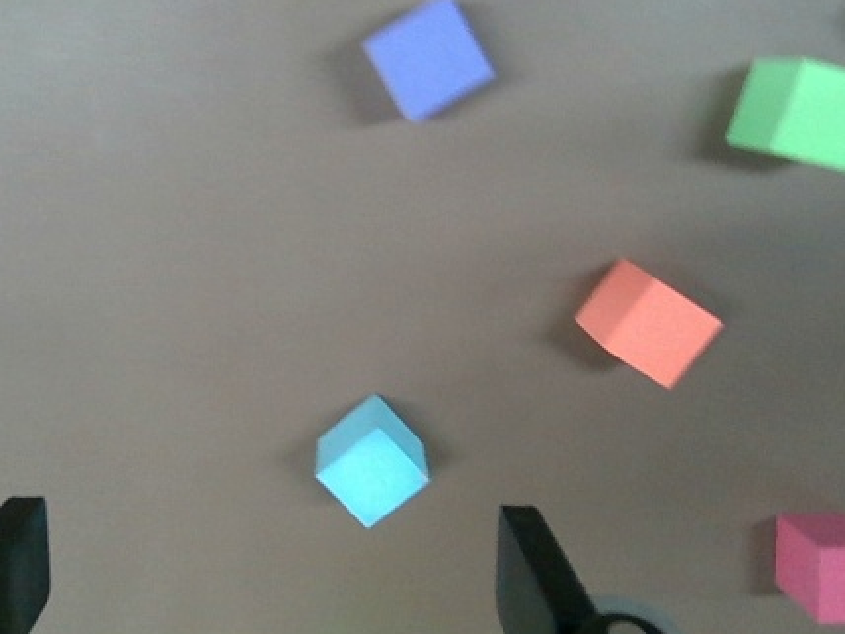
- A cursor meant for the pink block at (840,569) was placed on the purple block at (427,58) by mistake. Which direction, as seen in this photo, corrects it: left or right?
= right
- Should a gripper that must stay clear of the orange block at (634,315) avoid moving right from the purple block at (427,58), as seen by the camera?
= yes
- Reading the picture like a line of English text, which of the orange block at (634,315) or the pink block at (840,569) would you reach first?
= the orange block
- When the green block at (810,111) is dragged toward the photo's centre, which side of it leads, left or right?
= left
